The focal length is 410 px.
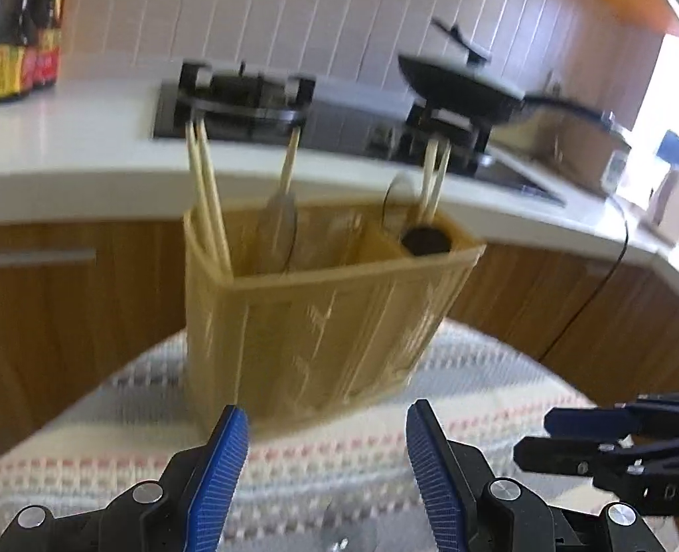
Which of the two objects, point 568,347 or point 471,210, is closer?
point 471,210

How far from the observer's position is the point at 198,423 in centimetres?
26.1

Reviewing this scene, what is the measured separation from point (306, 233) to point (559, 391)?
0.33 meters

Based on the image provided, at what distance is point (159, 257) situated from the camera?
0.38 m

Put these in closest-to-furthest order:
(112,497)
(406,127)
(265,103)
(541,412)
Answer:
(112,497) → (541,412) → (265,103) → (406,127)

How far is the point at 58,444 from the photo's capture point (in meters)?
0.21

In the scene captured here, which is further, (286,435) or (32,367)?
(32,367)

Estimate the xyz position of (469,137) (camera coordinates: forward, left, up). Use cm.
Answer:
(76.2, -26.0, 28.2)

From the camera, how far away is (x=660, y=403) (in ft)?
0.55

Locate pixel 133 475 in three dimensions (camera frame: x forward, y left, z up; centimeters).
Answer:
(21.4, 13.2, -12.5)

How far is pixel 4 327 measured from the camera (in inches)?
13.75

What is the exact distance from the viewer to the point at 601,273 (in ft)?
2.48

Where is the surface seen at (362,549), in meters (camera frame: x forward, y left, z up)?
(0.214, -0.016, -0.170)

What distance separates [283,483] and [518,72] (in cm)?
127.9

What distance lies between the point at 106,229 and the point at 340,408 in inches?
10.54

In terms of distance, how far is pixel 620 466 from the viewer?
131 millimetres

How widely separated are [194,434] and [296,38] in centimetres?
87.0

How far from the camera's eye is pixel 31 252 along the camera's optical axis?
1.048 ft

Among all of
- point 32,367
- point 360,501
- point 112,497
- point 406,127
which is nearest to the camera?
point 112,497

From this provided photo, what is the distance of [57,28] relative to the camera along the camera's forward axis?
508mm

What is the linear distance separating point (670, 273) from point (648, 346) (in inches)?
7.99

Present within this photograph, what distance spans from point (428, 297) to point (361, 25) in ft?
2.81
